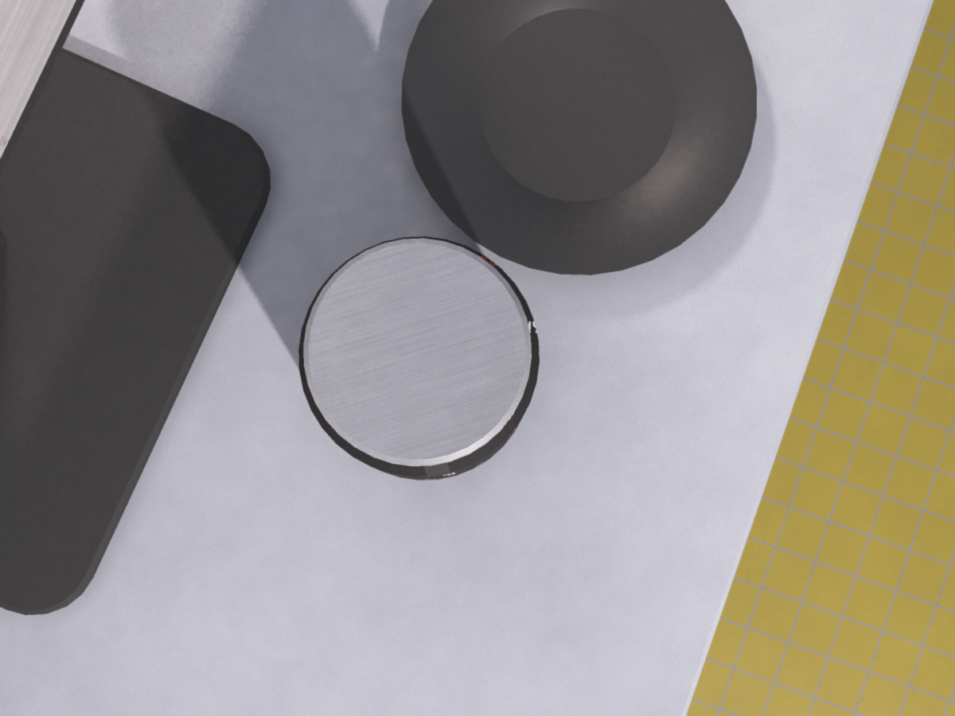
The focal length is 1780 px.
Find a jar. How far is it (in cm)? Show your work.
Location: (419, 357)
Opposite edges: (312, 303), (526, 410)
Span in the image = √((526 − 312)² + (410 − 303)²) = 239 px
True span ≈ 8.7 cm
Depth = focal length × true span / span in the image = 1780 × 8.7 / 239 = 64.8 cm
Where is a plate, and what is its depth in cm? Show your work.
Location: (579, 124)
Opposite edges: (405, 137), (752, 137)
Span in the image = 752 − 405 = 347 px
True span ≈ 14.3 cm
Depth = focal length × true span / span in the image = 1780 × 14.3 / 347 = 73.4 cm
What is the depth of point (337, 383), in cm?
62.9
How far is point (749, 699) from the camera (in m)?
1.506
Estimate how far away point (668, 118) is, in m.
0.747
